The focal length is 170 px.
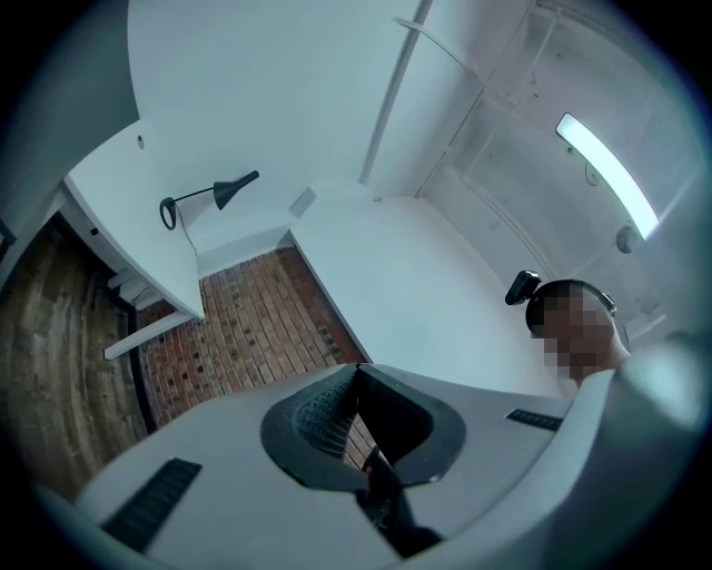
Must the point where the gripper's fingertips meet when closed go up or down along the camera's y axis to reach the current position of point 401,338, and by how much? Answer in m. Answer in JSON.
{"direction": "down", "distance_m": 0.256}

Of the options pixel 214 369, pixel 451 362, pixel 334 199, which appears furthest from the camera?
pixel 334 199

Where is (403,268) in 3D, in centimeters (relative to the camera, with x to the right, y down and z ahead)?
(33.4, -9.8, 113.3)

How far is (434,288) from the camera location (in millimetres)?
1116

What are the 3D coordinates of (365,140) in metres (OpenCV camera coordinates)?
(0.071, -0.971, 0.942)

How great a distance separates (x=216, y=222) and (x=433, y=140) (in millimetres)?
1791

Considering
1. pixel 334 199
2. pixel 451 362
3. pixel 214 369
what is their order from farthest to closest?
pixel 334 199
pixel 451 362
pixel 214 369

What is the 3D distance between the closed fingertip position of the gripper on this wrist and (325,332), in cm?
86.2

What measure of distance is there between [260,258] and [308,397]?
3.905ft

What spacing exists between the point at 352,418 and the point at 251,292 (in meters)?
1.038

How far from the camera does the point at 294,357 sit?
809 mm

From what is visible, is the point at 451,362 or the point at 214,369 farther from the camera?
the point at 451,362

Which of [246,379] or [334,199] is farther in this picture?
[334,199]

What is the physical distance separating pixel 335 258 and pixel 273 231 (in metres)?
0.451

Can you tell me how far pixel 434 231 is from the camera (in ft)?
4.842

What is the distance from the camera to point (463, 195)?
4.602ft

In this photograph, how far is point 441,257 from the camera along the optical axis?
4.275 feet

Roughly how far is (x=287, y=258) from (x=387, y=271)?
2.259 feet

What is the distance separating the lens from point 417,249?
127.0 cm

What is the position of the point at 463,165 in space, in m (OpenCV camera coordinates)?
(1.083, -1.180, 1.302)

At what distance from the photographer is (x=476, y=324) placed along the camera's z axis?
3.469 ft

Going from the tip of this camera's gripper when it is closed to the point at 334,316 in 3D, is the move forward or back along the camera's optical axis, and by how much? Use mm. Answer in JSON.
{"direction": "forward", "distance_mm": 872}

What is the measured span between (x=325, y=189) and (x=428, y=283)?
3.188 ft

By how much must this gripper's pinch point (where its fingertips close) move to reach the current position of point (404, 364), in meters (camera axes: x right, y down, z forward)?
(0.252, 0.379, 0.706)

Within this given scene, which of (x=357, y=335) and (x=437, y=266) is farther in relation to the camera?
(x=437, y=266)

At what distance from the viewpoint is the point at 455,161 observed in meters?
1.344

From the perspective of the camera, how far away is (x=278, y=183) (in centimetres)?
89.2
